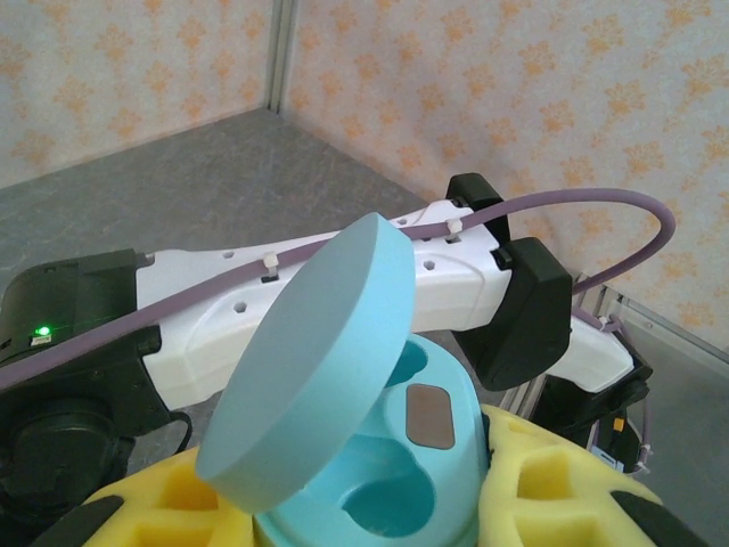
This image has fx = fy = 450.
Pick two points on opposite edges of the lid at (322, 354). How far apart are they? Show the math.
Physical size ≈ 4.8 cm
Edges: (229, 499), (400, 234)
Size in the image = √((400 − 229)² + (499 − 234)²) = 315 px
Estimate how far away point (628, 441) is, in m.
0.56
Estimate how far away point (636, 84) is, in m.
0.63
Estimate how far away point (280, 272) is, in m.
0.21
